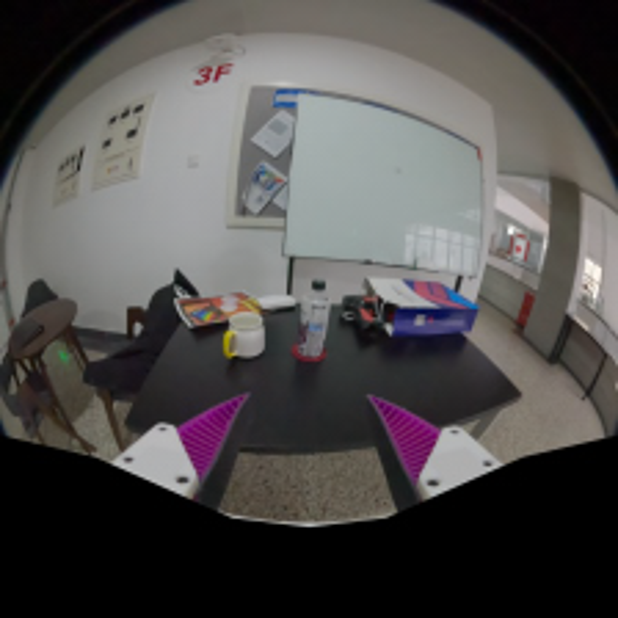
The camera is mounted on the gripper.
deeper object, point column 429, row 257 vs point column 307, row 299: point column 429, row 257
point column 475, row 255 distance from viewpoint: 121.0 cm
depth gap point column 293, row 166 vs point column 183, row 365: 47.3 cm
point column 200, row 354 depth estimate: 54.5 cm
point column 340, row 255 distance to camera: 112.4 cm
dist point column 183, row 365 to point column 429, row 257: 122.8 cm
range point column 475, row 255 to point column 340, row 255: 89.4 cm
